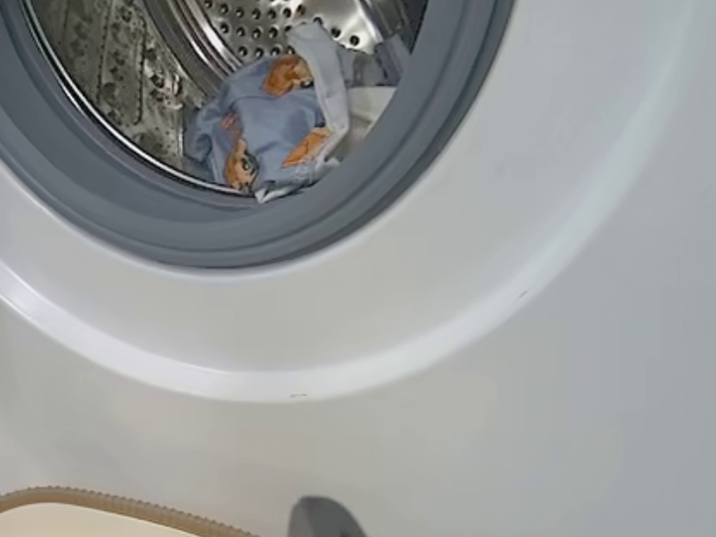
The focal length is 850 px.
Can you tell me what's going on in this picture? A close view of a white front-loading washing machine with its round opening showing some blue, white and orange fabric inside the metal drum.
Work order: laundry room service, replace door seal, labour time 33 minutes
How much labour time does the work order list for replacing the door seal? 33 minutes
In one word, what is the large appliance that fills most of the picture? Washer
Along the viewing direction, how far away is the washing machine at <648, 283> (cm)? 37.9
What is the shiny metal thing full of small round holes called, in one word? Drum
